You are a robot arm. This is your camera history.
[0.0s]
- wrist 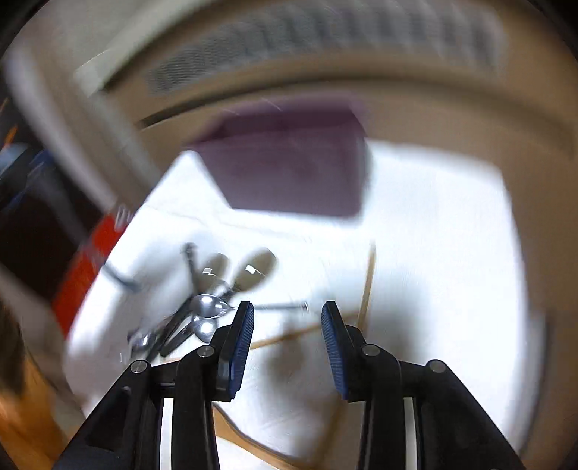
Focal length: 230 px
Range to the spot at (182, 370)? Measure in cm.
approximately 6.1 cm
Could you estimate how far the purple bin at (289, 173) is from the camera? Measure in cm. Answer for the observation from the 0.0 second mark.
approximately 19.9 cm
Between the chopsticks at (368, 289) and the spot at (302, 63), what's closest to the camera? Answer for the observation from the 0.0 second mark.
the chopsticks at (368, 289)
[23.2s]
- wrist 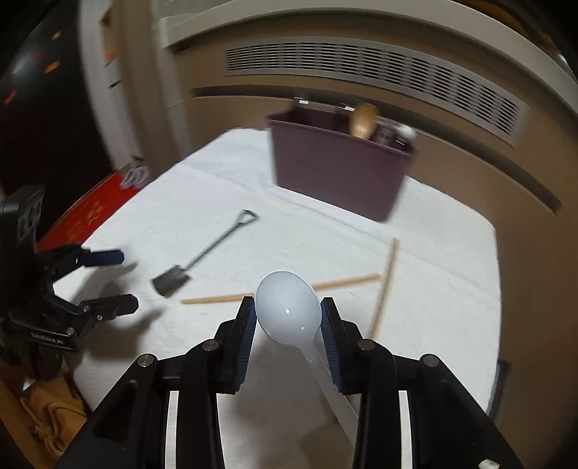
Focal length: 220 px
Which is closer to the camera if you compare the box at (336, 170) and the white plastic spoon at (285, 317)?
the white plastic spoon
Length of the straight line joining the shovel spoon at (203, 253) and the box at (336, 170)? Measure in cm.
approximately 18.4 cm
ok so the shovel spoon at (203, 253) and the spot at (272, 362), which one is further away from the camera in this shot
the shovel spoon at (203, 253)
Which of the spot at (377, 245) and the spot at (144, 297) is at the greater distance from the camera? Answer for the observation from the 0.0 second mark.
the spot at (144, 297)
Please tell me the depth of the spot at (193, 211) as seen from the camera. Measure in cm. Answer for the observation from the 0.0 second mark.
approximately 31.3 cm
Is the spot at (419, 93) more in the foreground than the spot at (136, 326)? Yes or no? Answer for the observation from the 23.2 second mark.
no
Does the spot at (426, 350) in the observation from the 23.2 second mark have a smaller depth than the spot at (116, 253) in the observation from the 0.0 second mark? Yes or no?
yes
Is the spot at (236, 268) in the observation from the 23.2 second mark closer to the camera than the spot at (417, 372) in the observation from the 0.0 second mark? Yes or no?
no
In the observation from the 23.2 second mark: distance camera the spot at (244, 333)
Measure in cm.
approximately 8.9 cm
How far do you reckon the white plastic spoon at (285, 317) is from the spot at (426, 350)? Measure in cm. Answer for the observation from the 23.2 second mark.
approximately 15.3 cm
